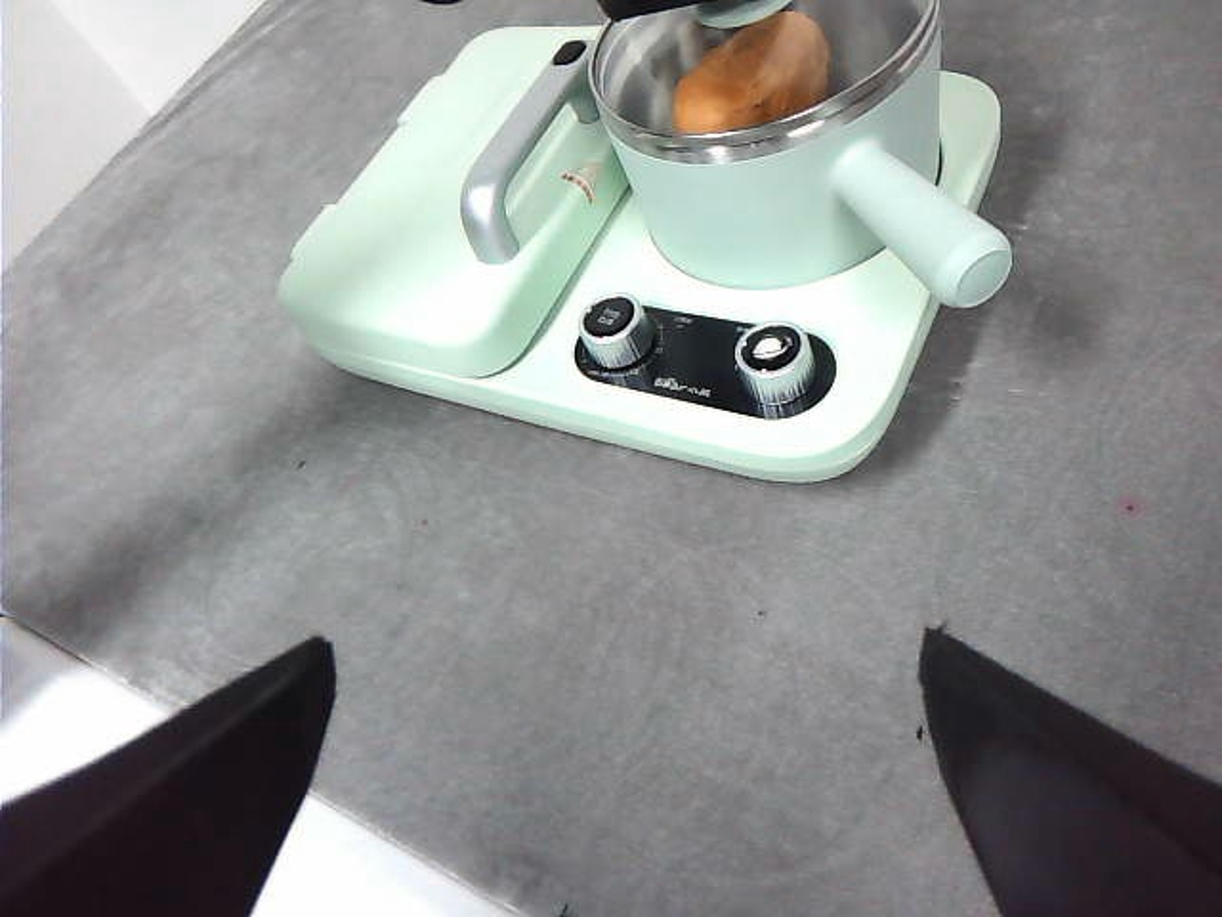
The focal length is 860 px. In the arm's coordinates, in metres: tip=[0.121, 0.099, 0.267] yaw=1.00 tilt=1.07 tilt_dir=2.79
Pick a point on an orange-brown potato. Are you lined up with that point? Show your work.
Orange-brown potato: pixel (749, 79)
Where the gripper would land, going straight down: below the picture
Gap right in the picture ≈ 0.018 m
Gap up in the picture ≈ 0.317 m
Picture right, in the arm's axes = (cos(yaw), sin(yaw)) = (cos(1.00), sin(1.00)) = (0.540, 0.841)
Picture up, in the arm's axes = (-sin(yaw), cos(yaw)) = (-0.841, 0.540)
Move = gap right × picture right + gap up × picture up = 0.018 × (0.540, 0.841) + 0.317 × (-0.841, 0.540) = (-0.257, 0.186) m
New position = tip + move = (0.121, 0.099) + (-0.257, 0.186) = (-0.136, 0.285) m
Length of the move = √((-0.257)² + 0.186²) = 0.317 m
Lined up (within 0.02 m)? 0.317 ≥ 0.02, so no
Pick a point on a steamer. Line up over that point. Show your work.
Steamer: pixel (764, 182)
Where the gripper would land, going straight down: below the picture
Gap right in the picture ≈ 0.016 m
Gap up in the picture ≈ 0.265 m
Picture right, in the arm's axes = (cos(yaw), sin(yaw)) = (cos(1.00), sin(1.00)) = (0.540, 0.841)
Picture up, in the arm's axes = (-sin(yaw), cos(yaw)) = (-0.841, 0.540)
Move = gap right × picture right + gap up × picture up = 0.016 × (0.540, 0.841) + 0.265 × (-0.841, 0.540) = (-0.214, 0.157) m
New position = tip + move = (0.121, 0.099) + (-0.214, 0.157) = (-0.093, 0.256) m
Length of the move = √((-0.214)² + 0.157²) = 0.265 m
Lined up before moving (within 0.02 m)? 0.265 ≥ 0.02, so no
